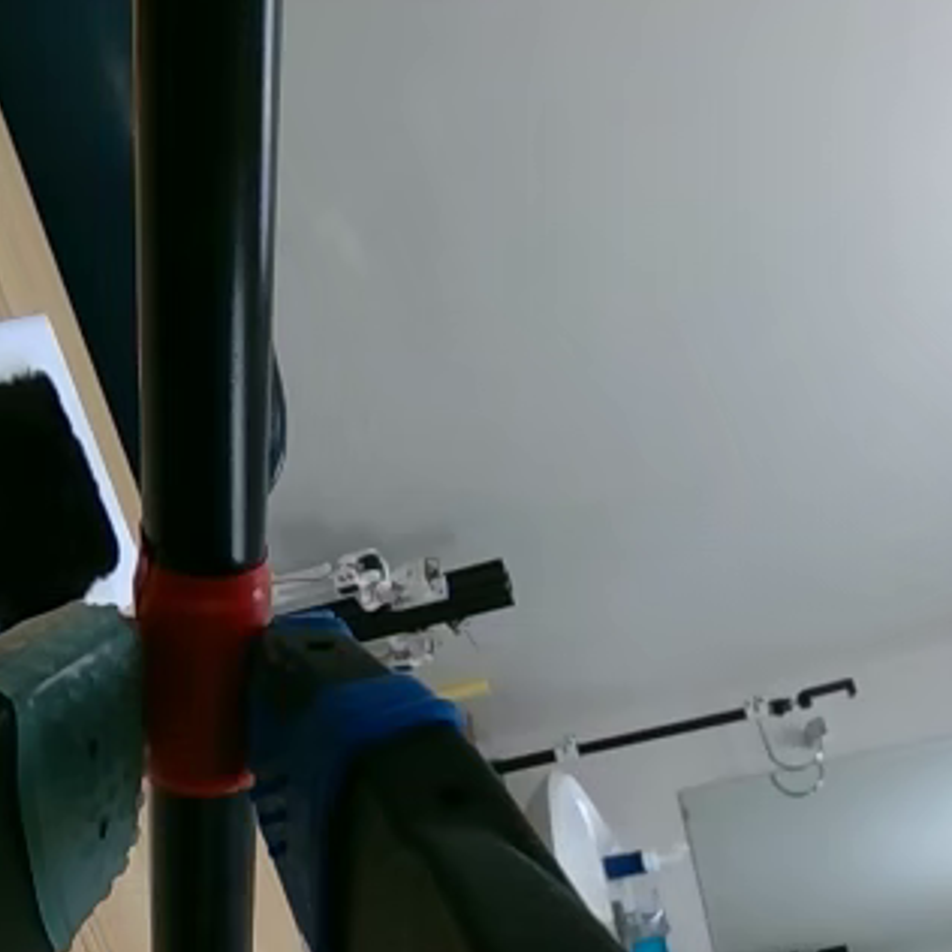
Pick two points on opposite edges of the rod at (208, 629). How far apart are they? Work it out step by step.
Actual span ≈ 1.1 cm
Edges: (143, 629), (257, 629)
Span in the image = 257 - 143 = 114 px
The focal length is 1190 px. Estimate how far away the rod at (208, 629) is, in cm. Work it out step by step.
Distance from the camera = focal length * actual span / span in the image = 1190 * 1.1 / 114 = 11.5 cm
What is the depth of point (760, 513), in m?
2.095
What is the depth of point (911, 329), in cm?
170.4
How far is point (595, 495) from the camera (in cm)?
202.9
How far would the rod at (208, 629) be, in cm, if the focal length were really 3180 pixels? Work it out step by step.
Distance from the camera = focal length * actual span / span in the image = 3180 * 1.1 / 114 = 30.7 cm
